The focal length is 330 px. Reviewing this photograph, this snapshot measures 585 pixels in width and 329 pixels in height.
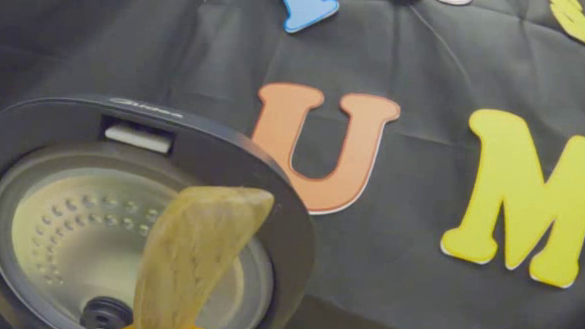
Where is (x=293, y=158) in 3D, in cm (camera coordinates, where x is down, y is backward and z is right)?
(-1.7, -74.1, 0.4)

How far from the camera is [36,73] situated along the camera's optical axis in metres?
0.641

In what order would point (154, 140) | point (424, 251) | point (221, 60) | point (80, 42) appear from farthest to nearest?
point (221, 60) → point (80, 42) → point (424, 251) → point (154, 140)

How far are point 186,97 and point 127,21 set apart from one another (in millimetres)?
315

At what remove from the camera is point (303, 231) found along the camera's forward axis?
0.462 feet

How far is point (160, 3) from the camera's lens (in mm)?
841

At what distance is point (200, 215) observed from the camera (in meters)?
0.087

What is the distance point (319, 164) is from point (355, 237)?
192 millimetres

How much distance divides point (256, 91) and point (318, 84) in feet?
0.579

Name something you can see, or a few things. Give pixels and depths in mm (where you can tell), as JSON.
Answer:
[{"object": "lid", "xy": [124, 235]}, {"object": "spoon", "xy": [188, 265], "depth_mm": 85}]

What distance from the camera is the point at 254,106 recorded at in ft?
2.739

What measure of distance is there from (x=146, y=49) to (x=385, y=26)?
660mm

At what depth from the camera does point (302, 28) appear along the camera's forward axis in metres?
0.864

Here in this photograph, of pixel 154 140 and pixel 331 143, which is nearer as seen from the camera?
pixel 154 140

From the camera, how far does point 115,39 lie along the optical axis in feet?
2.463

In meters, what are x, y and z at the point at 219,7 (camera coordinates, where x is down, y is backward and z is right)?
(-0.594, -0.959, -0.182)

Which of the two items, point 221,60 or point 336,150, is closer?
point 336,150

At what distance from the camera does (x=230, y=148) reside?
0.124 meters
